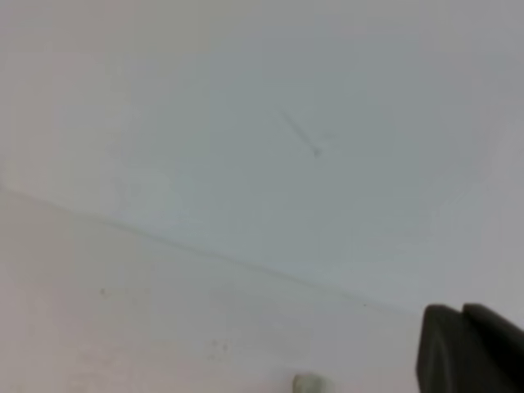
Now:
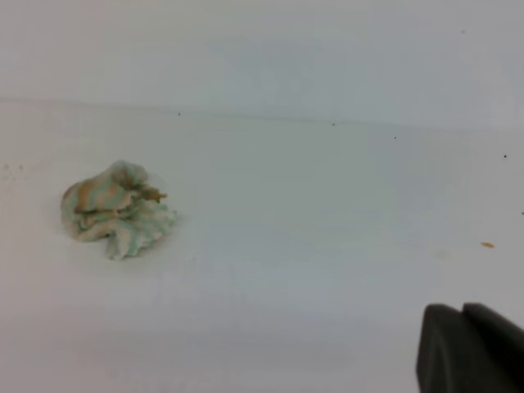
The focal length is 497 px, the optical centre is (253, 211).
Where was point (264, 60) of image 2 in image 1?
[451, 282]
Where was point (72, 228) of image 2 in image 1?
out of view
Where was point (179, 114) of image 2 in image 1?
[359, 305]
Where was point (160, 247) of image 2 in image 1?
out of view
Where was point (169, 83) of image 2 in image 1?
[356, 277]
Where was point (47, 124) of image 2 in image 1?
[248, 297]
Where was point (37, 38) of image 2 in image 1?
[255, 224]
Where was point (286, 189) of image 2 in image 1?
out of view
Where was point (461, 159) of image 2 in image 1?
out of view
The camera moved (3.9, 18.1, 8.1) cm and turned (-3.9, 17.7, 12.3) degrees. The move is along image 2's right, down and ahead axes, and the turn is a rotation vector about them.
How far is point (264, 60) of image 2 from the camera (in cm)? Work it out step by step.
Match in image 1: (451, 282)
Lens distortion: small
With the camera's turn undone = (451, 282) rotated by (3.9, -17.7, -12.3) degrees = (294, 219)
Shift in y = 219 − 60 = 159 px
Pixels from centre = 219 − 211 = 8 px
Depth = (focal length × move down − pixels from centre × move ahead) ÷ shift = (497 × 18.1 − 8 × 8.1) ÷ 159 = (8995.7 − 64.8) ÷ 159 = 8930.9 ÷ 159 = 56.2 cm
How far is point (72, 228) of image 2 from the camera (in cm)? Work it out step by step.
Match in image 1: out of view, so can't triangulate
Depth ≈ 37.1 cm
